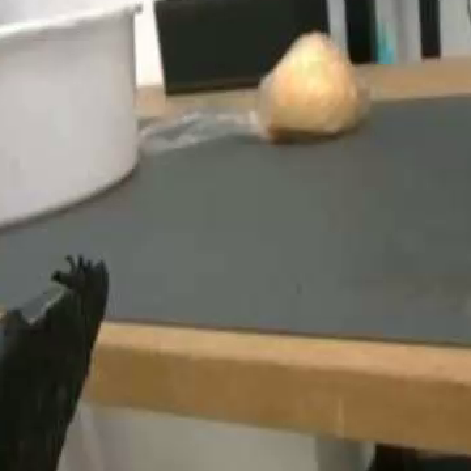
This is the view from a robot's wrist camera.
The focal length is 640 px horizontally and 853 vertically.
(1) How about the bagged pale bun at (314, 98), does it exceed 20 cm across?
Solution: no
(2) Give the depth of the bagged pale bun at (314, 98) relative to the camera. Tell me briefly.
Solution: 50.1 cm, roughly.
